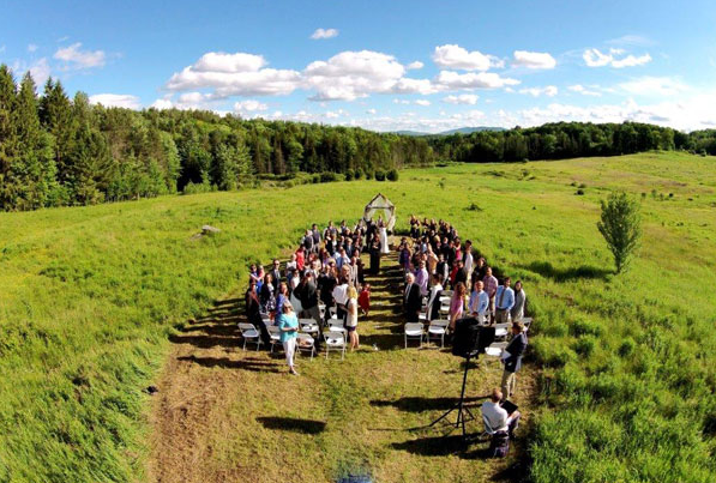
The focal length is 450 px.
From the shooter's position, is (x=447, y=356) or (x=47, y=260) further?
(x=47, y=260)

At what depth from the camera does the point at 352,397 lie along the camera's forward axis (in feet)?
33.4

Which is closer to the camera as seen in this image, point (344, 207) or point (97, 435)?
point (97, 435)

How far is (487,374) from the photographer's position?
10989 mm

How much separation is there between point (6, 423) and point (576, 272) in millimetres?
20221

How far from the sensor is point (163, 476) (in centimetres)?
807

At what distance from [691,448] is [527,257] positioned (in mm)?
14712

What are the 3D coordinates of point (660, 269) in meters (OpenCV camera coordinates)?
(15.53, 1.42, 23.04)

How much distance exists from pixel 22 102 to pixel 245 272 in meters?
51.3

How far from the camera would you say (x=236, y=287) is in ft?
60.4

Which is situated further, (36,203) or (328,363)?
(36,203)

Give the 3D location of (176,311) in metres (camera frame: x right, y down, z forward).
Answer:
(-6.26, 2.40, 15.47)

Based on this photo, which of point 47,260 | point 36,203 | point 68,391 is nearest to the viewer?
point 68,391

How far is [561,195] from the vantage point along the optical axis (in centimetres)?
5347

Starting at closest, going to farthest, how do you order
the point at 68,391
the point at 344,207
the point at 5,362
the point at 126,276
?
the point at 68,391 → the point at 5,362 → the point at 126,276 → the point at 344,207

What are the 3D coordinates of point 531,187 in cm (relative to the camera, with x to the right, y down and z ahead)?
(2393, -743, 6169)

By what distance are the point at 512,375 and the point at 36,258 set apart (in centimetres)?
2661

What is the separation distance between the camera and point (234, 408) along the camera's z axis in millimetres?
9903

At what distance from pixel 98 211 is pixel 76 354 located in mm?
37846

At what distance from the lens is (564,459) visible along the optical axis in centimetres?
776

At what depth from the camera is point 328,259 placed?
1566 cm

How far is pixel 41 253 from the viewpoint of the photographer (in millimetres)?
26241

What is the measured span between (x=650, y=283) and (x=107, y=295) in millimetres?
22921
